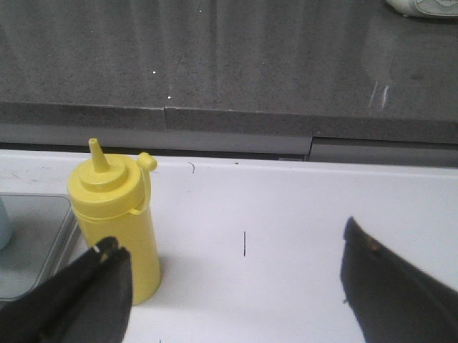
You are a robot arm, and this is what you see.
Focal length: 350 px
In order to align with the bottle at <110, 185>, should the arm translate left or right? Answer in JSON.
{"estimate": "left"}
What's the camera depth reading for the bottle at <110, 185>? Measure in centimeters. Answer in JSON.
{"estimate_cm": 27.5}
